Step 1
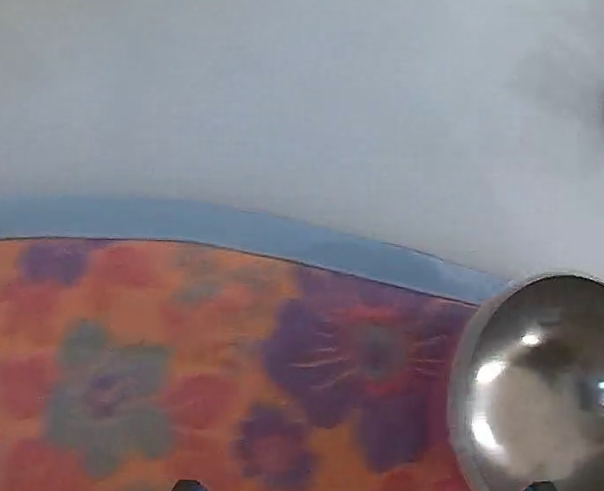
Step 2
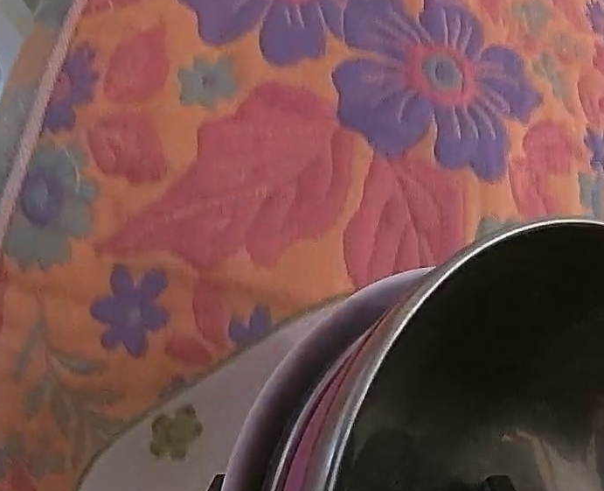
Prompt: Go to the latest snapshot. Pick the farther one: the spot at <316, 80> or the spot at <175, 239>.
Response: the spot at <316, 80>

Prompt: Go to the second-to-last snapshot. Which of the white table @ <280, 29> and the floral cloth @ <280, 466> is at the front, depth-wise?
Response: the floral cloth

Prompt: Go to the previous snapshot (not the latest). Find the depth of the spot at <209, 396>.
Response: around 0.228 meters

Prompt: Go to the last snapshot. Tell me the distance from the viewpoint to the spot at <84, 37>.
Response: around 0.193 meters

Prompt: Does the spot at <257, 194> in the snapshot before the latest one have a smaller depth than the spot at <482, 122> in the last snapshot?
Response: no

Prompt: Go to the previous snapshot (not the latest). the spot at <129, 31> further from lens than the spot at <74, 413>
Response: yes

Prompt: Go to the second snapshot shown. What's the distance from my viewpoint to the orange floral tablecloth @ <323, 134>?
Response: around 0.208 meters

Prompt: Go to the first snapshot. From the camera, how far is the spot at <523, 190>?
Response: around 0.289 meters

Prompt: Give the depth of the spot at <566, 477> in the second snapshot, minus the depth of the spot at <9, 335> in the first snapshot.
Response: -0.105 meters

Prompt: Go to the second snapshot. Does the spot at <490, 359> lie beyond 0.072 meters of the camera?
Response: yes

